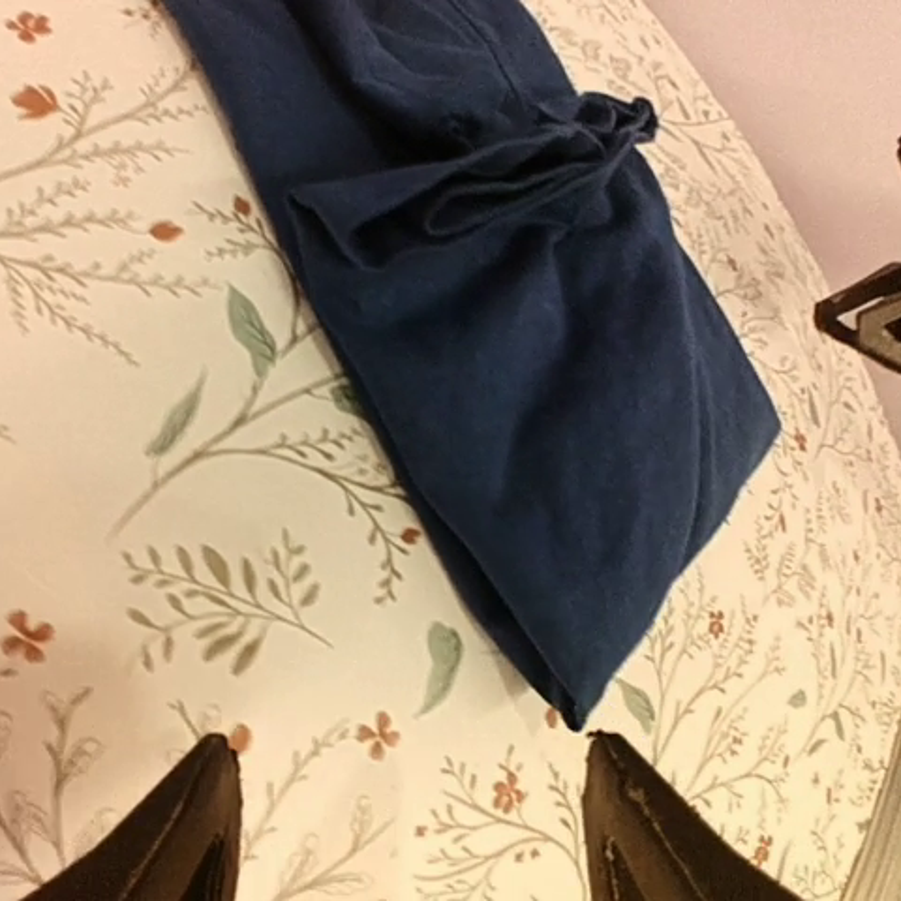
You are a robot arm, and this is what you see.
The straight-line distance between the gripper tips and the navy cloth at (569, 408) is 138 millimetres.
